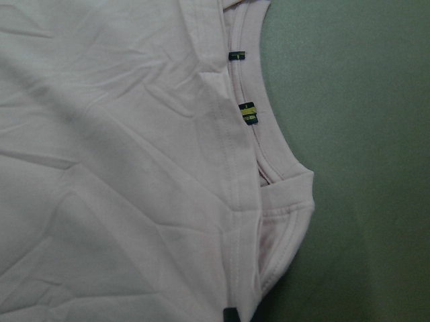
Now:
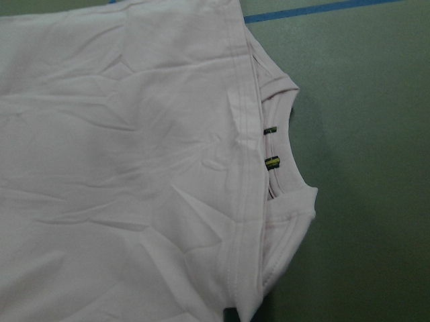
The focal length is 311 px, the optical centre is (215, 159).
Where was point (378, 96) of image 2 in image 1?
out of view
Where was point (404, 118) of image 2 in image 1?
out of view
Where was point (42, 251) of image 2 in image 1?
out of view
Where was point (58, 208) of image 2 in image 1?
out of view
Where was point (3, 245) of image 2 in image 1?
out of view
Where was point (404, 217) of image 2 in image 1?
out of view
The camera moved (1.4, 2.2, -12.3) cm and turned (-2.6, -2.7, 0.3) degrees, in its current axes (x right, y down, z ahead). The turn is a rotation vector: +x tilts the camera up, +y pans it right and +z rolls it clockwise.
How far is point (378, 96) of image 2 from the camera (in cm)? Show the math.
In image 1: out of view, so can't triangulate
Depth by eye ≈ 32.9 cm
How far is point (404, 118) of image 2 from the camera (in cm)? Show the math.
In image 1: out of view, so can't triangulate
Depth by eye ≈ 32.1 cm
